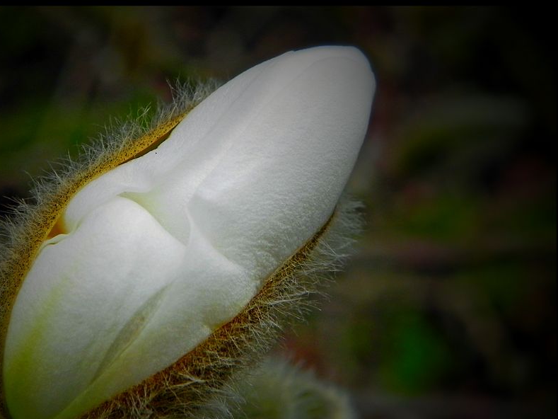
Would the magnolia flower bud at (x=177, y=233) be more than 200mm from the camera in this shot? nope
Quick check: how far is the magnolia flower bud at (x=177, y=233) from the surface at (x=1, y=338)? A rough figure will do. The vector from the magnolia flower bud at (x=177, y=233) to the surface at (x=1, y=338) has a length of 23mm.
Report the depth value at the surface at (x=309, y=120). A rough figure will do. In this image, the depth of the surface at (x=309, y=120) is roughly 100mm.
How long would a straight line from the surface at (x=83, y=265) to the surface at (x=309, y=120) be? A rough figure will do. The direct distance between the surface at (x=83, y=265) and the surface at (x=309, y=120) works out to 28mm.
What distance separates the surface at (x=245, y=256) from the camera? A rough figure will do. The surface at (x=245, y=256) has a depth from the camera of 99mm.
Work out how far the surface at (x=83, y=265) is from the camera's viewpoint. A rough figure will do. From where the picture was taken, the surface at (x=83, y=265) is about 98mm away.
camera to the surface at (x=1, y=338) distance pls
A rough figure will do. In this image, the depth of the surface at (x=1, y=338) is roughly 104mm.
